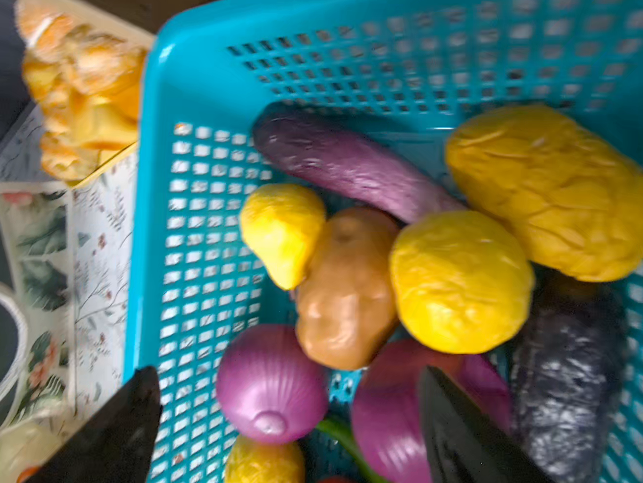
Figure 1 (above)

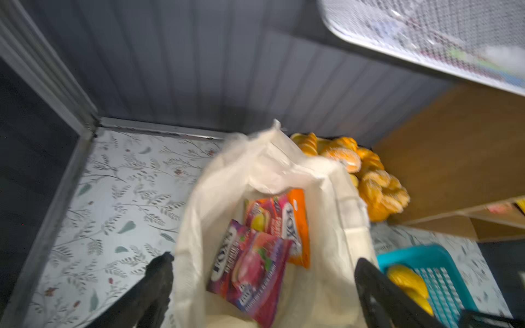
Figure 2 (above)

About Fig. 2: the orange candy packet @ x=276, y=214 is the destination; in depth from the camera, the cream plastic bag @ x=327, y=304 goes farther
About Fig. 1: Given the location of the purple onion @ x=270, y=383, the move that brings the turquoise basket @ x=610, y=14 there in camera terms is 11.4 centimetres to the left, 15.7 centimetres down and 8.9 centimetres forward.
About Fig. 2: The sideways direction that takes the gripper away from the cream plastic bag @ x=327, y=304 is left.
